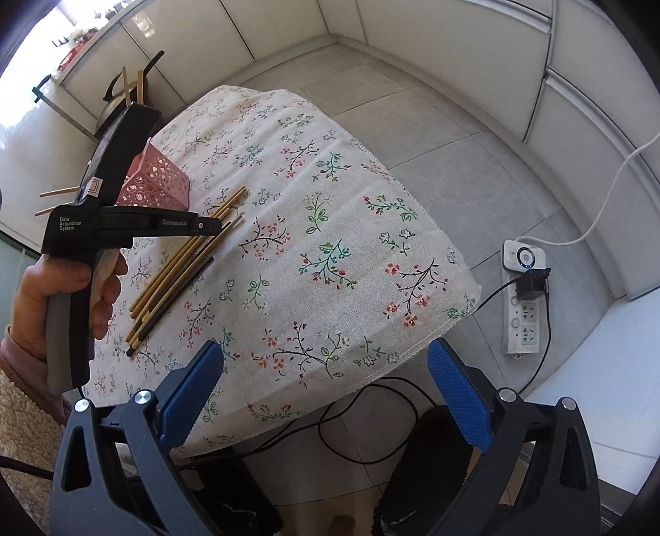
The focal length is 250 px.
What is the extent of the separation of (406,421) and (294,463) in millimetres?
237

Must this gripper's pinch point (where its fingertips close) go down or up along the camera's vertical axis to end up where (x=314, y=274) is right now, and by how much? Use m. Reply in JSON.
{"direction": "up", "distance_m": 0.035}

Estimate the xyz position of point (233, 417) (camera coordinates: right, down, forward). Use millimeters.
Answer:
(-85, 134, 196)

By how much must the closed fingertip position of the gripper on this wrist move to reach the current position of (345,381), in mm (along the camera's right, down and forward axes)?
(14, 49, 60)

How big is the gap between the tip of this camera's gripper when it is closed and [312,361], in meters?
0.07

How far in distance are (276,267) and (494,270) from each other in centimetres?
41.5

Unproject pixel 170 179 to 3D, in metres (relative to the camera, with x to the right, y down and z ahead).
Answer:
(-0.212, -0.127, 0.283)

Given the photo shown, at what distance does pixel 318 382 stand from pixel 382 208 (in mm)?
161

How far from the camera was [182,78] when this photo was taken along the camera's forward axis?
79.4cm

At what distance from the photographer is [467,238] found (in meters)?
0.45

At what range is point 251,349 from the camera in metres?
0.22

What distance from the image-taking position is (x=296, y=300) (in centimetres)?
21.9

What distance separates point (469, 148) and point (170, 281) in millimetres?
694

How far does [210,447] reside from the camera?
20.4 cm

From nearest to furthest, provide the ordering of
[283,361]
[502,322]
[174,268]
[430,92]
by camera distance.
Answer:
1. [283,361]
2. [174,268]
3. [502,322]
4. [430,92]

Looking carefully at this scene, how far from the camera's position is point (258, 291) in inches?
9.21

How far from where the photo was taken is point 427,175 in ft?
1.72

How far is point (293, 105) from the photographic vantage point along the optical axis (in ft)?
1.08

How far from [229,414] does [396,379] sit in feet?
1.02

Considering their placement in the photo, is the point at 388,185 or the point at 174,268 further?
the point at 174,268

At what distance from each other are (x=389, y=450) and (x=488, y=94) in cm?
79.4

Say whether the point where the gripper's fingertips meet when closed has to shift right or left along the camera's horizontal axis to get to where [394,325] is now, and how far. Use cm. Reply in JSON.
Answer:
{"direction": "right", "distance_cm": 5.1}

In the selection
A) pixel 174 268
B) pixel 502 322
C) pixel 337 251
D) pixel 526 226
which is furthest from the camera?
pixel 526 226

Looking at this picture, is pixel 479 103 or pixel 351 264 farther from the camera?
pixel 479 103

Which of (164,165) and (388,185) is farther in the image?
(164,165)

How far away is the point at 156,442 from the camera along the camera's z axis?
1.84 inches

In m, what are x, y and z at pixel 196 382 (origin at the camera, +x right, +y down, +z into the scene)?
(-0.049, 0.042, 0.082)
